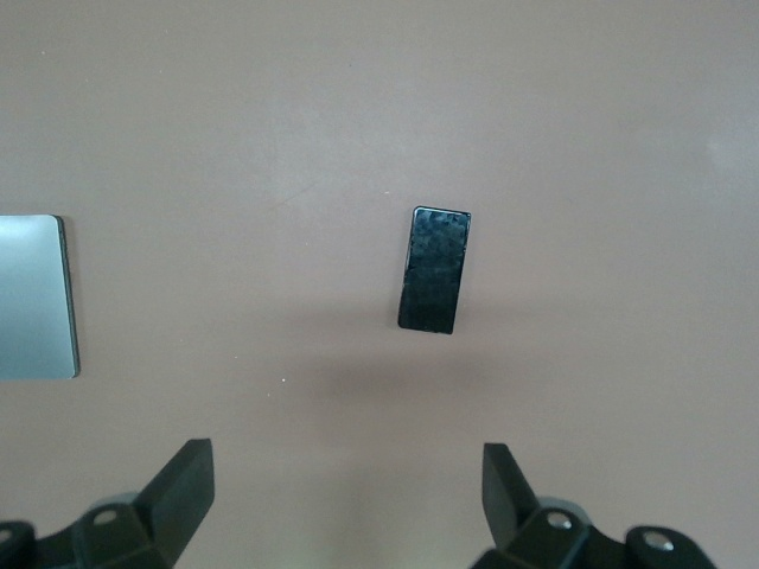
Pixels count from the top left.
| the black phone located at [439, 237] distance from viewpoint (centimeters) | 58.0 |
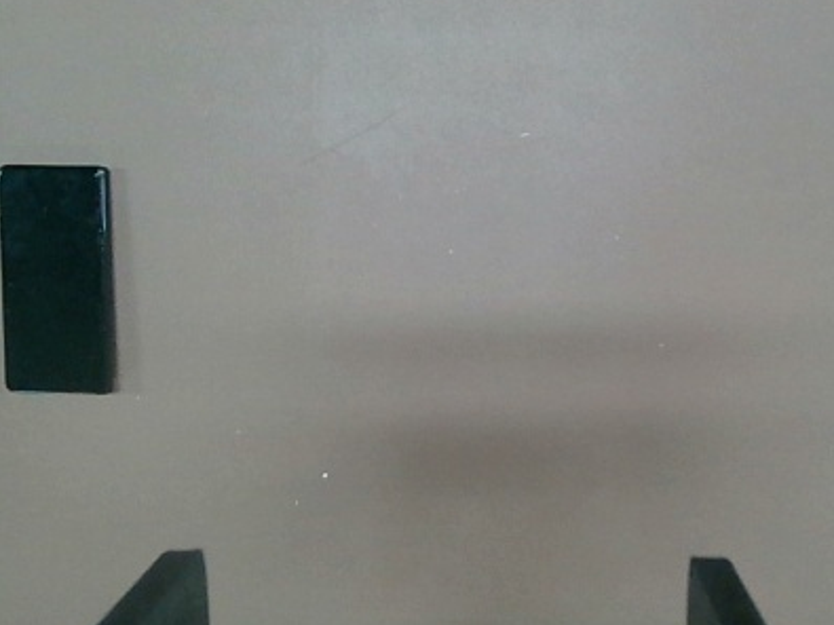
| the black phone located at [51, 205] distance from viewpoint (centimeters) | 54.9 |
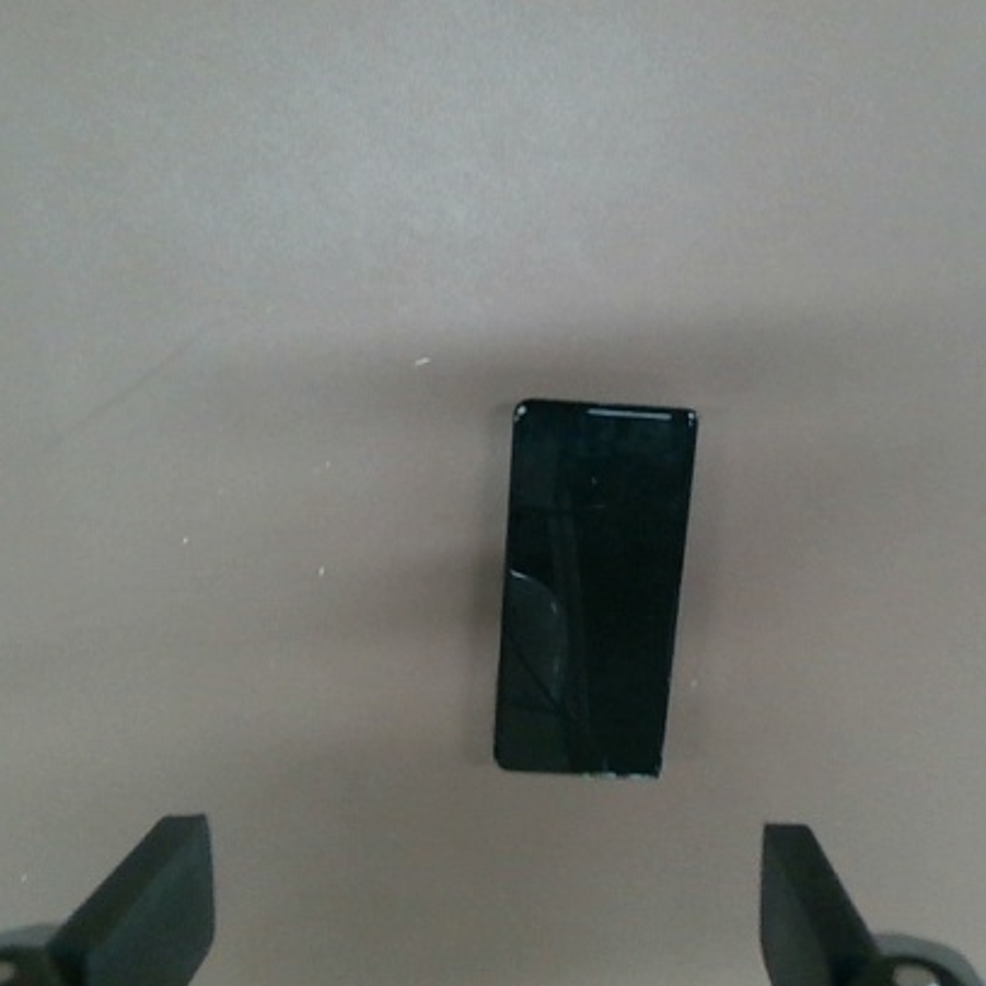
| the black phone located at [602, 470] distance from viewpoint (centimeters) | 36.4 |
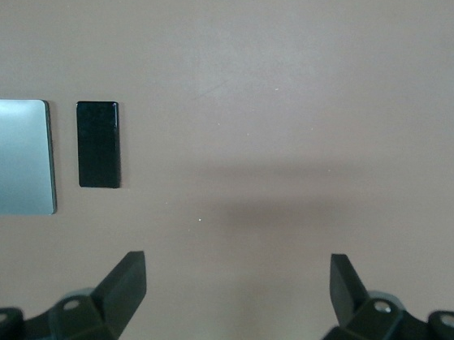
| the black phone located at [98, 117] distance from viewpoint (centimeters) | 55.6 |
